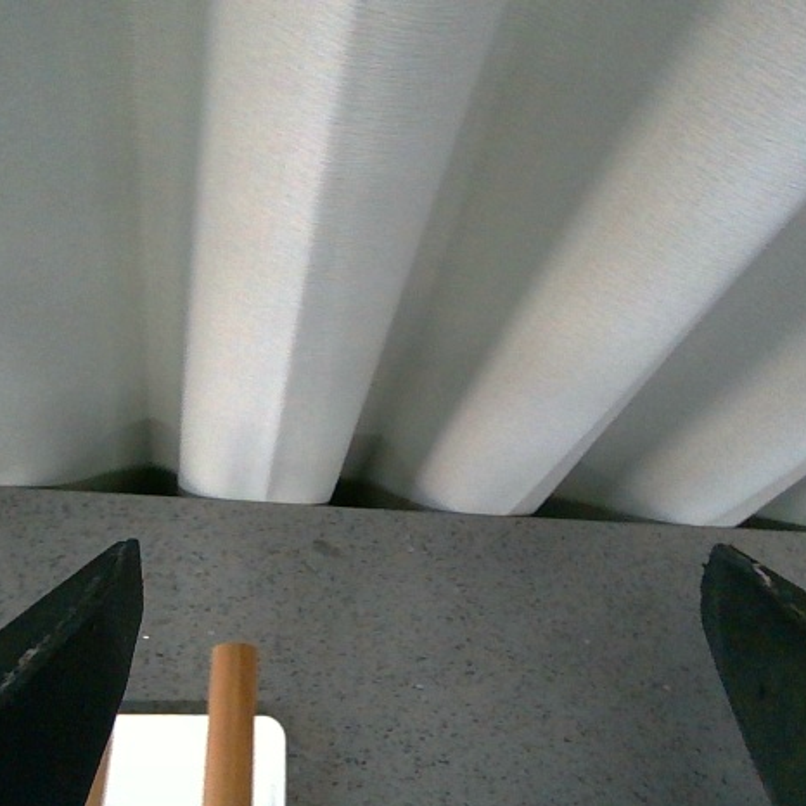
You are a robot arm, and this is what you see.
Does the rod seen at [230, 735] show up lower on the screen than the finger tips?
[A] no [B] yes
B
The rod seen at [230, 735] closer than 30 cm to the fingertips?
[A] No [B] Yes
B
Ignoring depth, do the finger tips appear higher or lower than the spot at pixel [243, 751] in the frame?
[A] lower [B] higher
B
